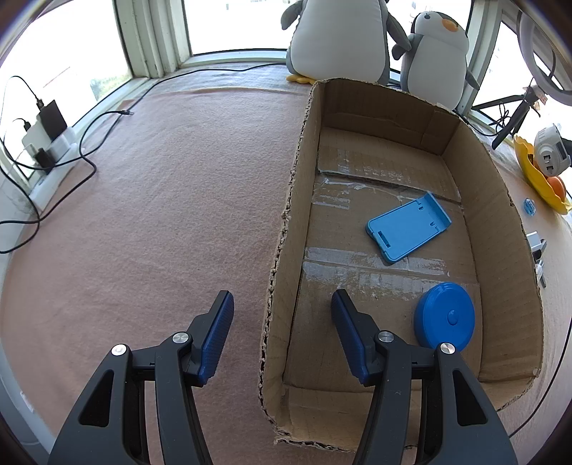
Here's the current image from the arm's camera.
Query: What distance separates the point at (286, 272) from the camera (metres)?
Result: Close to 0.093 metres.
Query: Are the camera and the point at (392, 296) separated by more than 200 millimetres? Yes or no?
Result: No
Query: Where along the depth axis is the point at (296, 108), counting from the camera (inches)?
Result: I'd say 9.8 inches.
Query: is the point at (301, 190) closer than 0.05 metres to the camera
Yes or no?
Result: No
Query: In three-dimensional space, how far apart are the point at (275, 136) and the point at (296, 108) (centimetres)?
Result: ~7.4 centimetres
